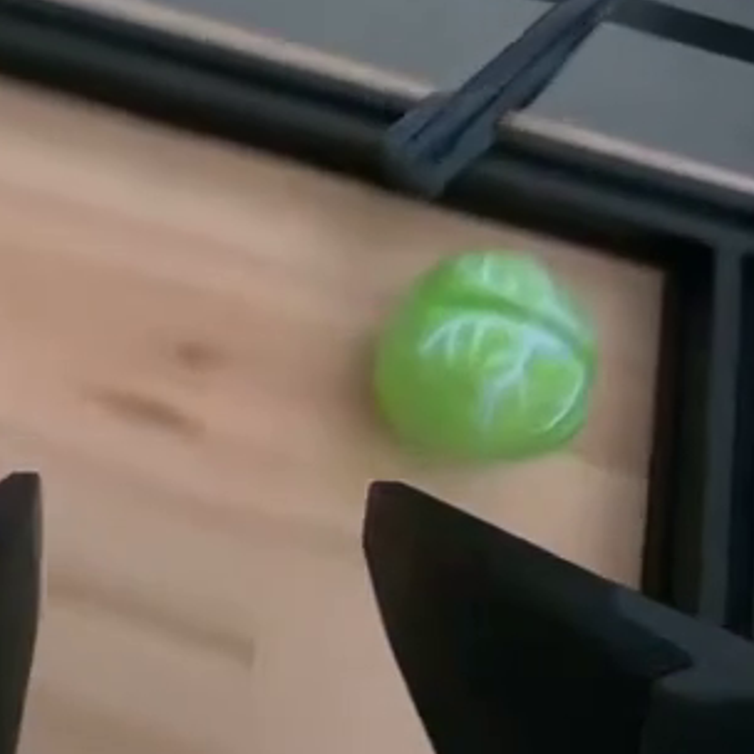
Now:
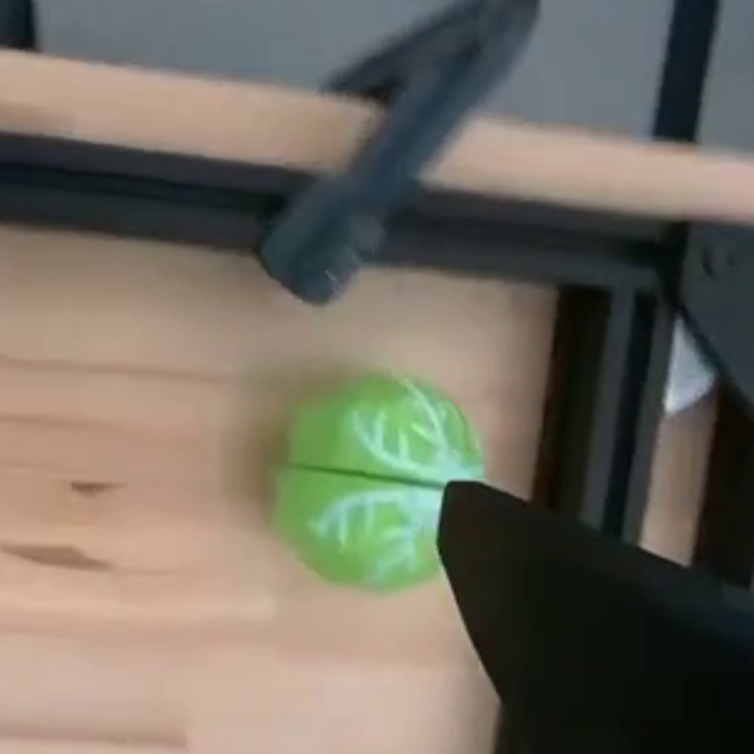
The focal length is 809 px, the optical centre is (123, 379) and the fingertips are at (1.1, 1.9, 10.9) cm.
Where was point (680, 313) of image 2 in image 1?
out of view
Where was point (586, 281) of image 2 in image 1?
[690, 234]
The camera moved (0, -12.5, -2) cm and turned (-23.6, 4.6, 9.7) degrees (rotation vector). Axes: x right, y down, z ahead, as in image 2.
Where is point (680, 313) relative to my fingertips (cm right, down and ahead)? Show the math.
Match in image 1: out of view, so can't triangulate
Estimated depth ≈ 21.5 cm
Right of the camera ≈ 15.0 cm
Down from the camera ≈ -1.8 cm
From the fingertips = (right, down, depth) - fingertips = (15.0, -1.8, 21.5) - (1.1, 1.9, 10.9) = (13.9, -3.7, 10.6) cm
Between the fingers? no
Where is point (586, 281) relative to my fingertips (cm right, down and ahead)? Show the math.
Match in image 1: (690, 234)
Lens distortion: small
Without the rotation = (690, 234) rotated by (23.6, -4.6, -9.7) degrees = (634, -252)
Shift in y = -252 - 281 = -533 px
Pixels from centre = -252 - 379 = -631 px
Depth = (focal length × move down - pixels from centre × move ahead) / shift = (809 × (-12.5) - (-631) × (-2)) / (-533) = (-10112.5 - 1262) / (-533) = -11374.5 / (-533) = 21.3 cm
Right of the camera ≈ 12.3 cm
Down from the camera ≈ -2.6 cm
From the fingertips = (right, down, depth) - fingertips = (12.3, -2.6, 21.3) - (1.1, 1.9, 10.9) = (11.2, -4.5, 10.4) cm
Between the fingers? no
